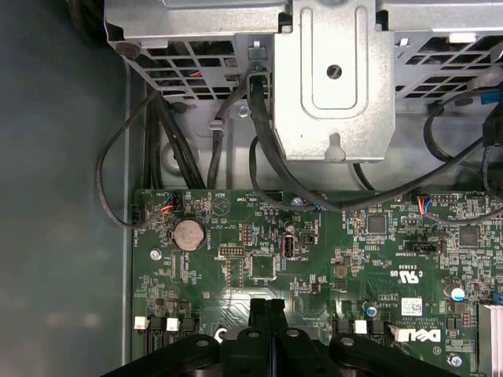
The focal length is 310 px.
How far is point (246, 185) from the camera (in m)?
0.221
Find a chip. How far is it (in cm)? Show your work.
Position in the image: (468, 233)
Endpoints: (468, 226), (468, 246)
Size in pixels = 246 - 226 = 20 px
Physical size: about 1.3 cm
Depth = focal length * physical size / size in pixels = 310 * 1.3 / 20 = 20.1 cm
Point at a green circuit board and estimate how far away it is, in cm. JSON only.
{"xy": [380, 263], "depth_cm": 20.1}
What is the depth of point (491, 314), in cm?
18.7
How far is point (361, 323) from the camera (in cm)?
18.4
